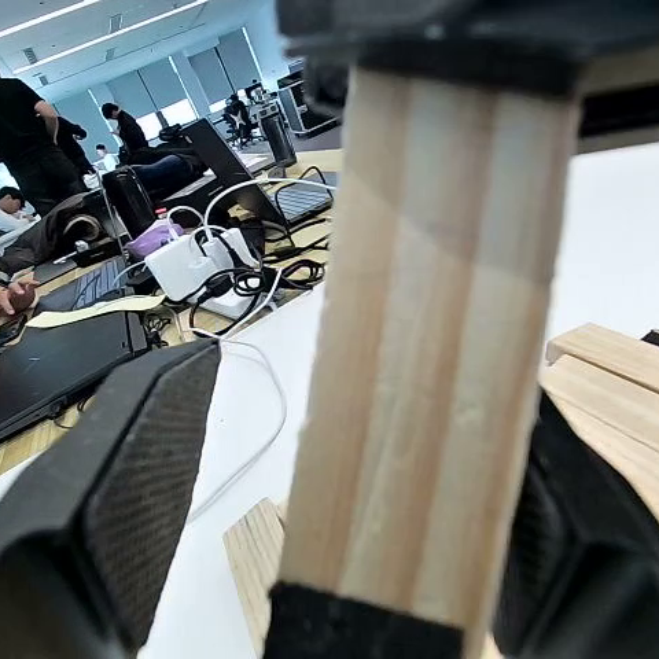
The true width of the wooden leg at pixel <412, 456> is 1.1 in.
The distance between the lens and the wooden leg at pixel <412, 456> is 2.1 in.
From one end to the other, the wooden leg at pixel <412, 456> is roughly 2.6 in.
